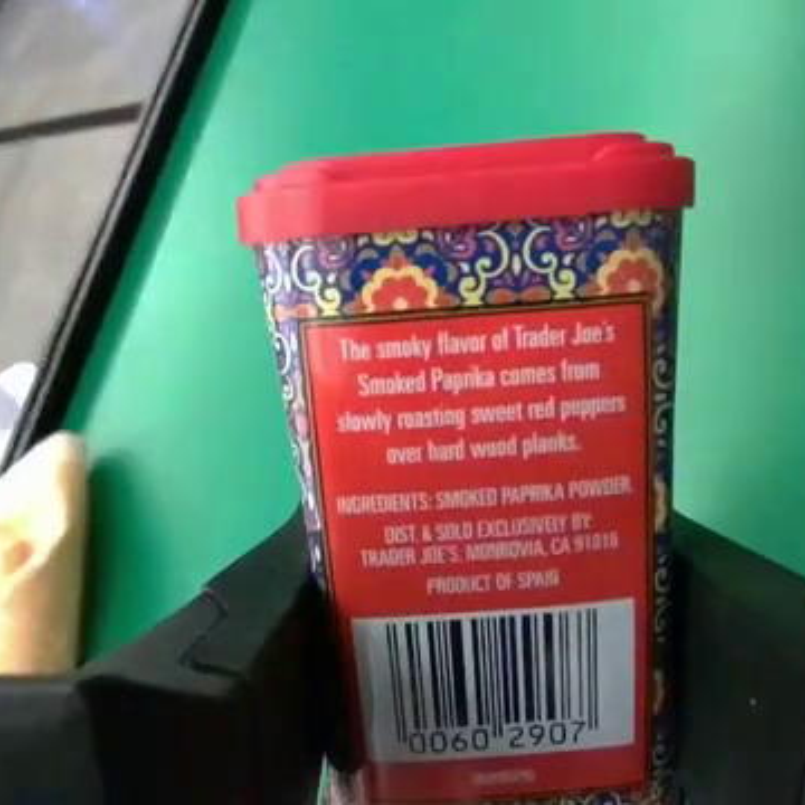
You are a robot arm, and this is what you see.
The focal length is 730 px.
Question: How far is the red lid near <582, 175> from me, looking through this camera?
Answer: 6.5cm

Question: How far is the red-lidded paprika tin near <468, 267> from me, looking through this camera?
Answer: 6.8cm

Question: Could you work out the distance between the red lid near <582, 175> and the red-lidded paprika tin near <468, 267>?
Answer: 1.3cm

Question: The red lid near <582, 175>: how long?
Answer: 4.3cm

